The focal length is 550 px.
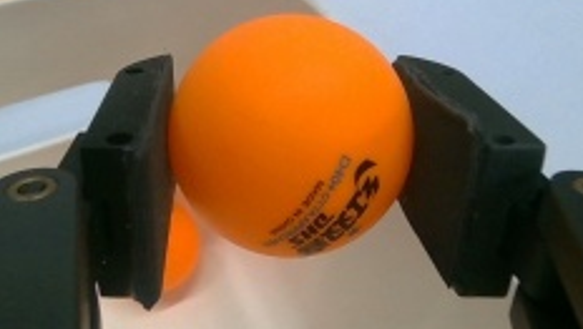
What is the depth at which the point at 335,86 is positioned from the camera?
0.308ft

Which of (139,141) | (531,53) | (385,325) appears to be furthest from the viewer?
(531,53)

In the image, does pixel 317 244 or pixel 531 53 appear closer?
pixel 317 244

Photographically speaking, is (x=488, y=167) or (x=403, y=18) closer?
(x=488, y=167)

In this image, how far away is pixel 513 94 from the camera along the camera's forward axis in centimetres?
33.3

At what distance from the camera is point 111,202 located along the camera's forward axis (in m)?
0.08

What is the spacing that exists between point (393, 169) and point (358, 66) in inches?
0.77

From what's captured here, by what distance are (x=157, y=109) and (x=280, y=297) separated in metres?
0.17

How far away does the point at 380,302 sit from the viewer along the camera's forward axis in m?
0.24

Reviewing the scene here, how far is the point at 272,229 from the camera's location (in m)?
0.10

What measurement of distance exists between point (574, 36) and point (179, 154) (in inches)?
13.56

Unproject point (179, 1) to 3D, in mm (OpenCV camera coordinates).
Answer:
(-31, -45, 147)

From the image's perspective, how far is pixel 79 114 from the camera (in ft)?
0.93

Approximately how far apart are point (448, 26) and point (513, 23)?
0.04 metres

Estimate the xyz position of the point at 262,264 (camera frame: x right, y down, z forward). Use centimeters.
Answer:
(-1.4, 4.6, 25.0)

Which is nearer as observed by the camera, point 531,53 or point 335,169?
point 335,169

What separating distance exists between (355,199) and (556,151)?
260 millimetres

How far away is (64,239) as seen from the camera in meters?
0.07

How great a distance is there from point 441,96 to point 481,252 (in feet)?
0.09

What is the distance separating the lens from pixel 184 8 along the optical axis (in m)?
0.15

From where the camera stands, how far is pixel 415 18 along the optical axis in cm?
35.3

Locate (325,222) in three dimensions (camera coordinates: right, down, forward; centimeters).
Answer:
(0.6, 1.0, 9.6)

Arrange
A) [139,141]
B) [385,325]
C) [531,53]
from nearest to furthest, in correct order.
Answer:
[139,141] < [385,325] < [531,53]
